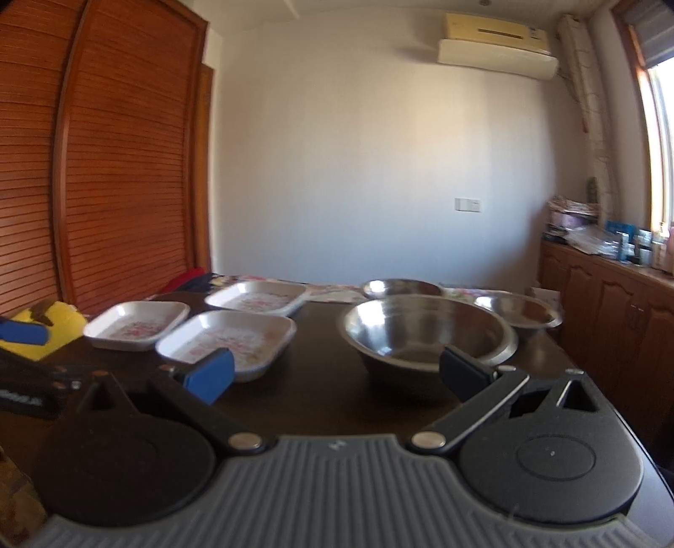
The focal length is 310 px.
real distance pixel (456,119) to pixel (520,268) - 1.16 m
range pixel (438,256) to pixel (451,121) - 0.97 m
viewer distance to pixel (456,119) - 1.85 m
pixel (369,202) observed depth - 2.10 m
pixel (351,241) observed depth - 2.18 m
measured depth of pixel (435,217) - 2.04 m
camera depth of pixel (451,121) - 1.86 m
